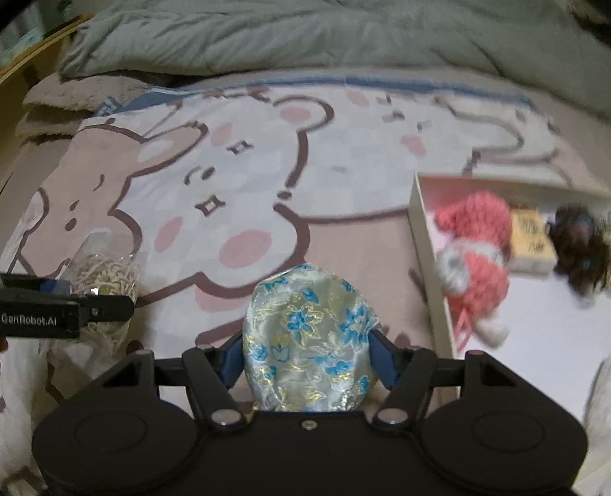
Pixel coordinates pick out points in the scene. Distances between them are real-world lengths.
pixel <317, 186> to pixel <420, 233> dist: 121 mm
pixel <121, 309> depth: 163 mm
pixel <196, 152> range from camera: 340 mm
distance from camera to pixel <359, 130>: 336 mm
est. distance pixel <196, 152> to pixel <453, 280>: 343 mm
